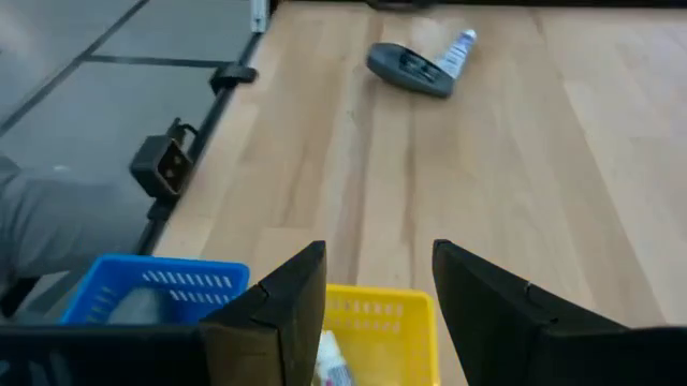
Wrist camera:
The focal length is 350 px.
**The blue basket @ (201, 283) sits on which side of the fingers, left or right?**
left

**how far in front of the tool tip is the yellow basket @ (380, 321), along the approach**
roughly 9.8 cm

**Camera view: the yellow basket @ (380, 321) left or right of the gripper?**
right

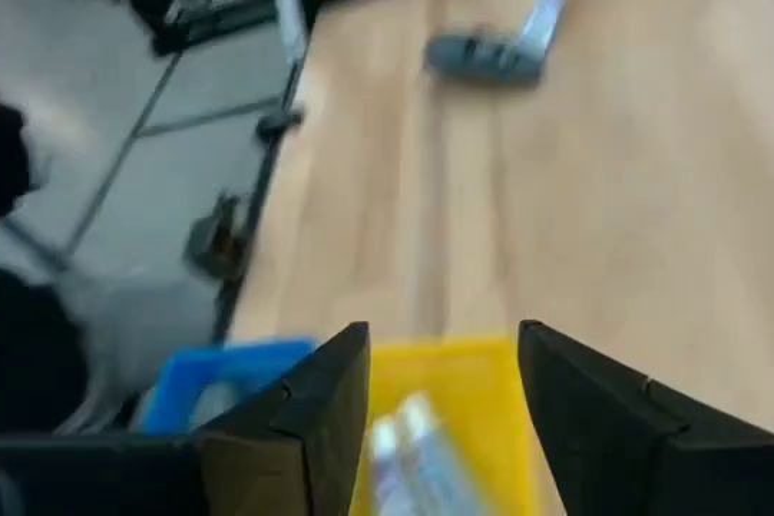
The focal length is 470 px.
**The yellow bin @ (463, 370) sits on which side of the fingers, left or right?**
right

**how far in front of the tool tip is the yellow bin @ (463, 370), along the approach**
roughly 13.6 cm

**Camera view: the blue basket @ (247, 366) left or right of the gripper?**
left

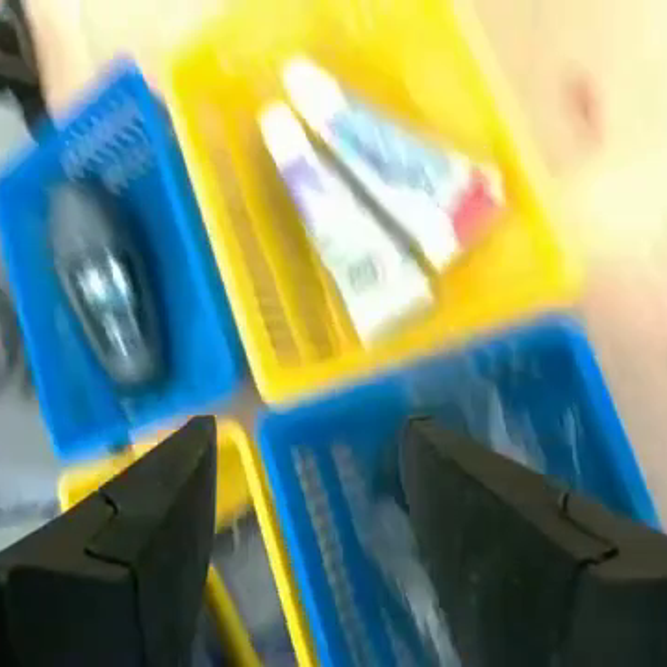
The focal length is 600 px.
**The yellow basket @ (401, 47) sits on which side of the fingers, left or right?**
right

**how far in front of the tool tip is the blue basket @ (108, 147), along the approach**
roughly 21.6 cm

**Camera view: the blue basket @ (108, 147) left or right of the gripper?**
left

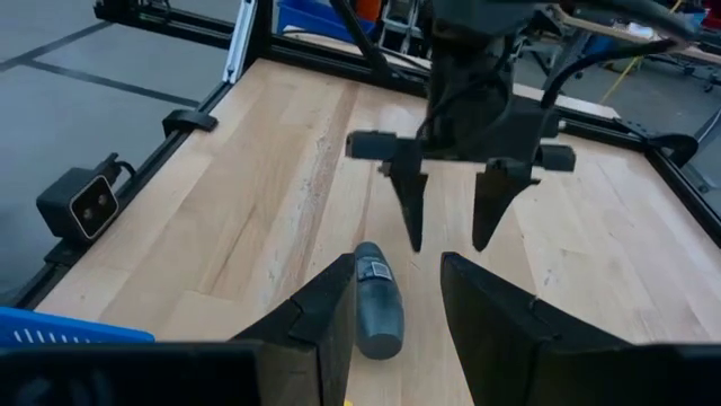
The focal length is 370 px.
**The blue basket @ (28, 327) sits on which side of the fingers, left or right?**
left

**how far in front of the tool tip is the blue basket @ (28, 327), along the approach**
roughly 7.4 cm

